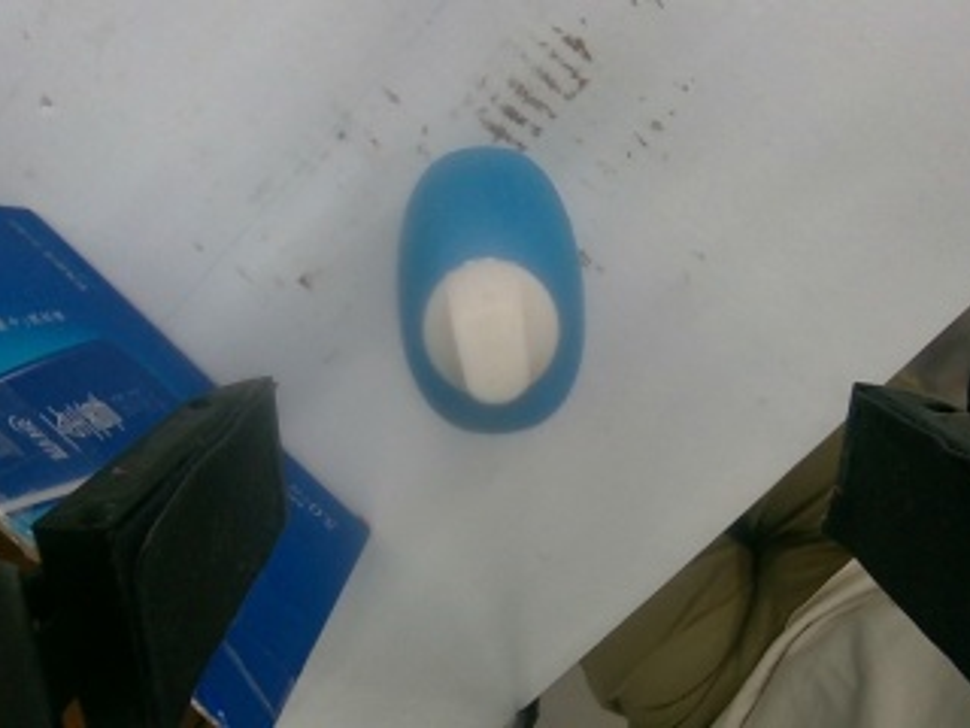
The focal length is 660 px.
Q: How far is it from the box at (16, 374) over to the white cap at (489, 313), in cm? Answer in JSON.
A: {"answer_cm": 19.4}
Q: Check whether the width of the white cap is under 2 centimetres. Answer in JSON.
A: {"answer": false}
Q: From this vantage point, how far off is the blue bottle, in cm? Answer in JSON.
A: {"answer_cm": 15.9}
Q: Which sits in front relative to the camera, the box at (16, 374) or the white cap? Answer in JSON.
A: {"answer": "white cap"}
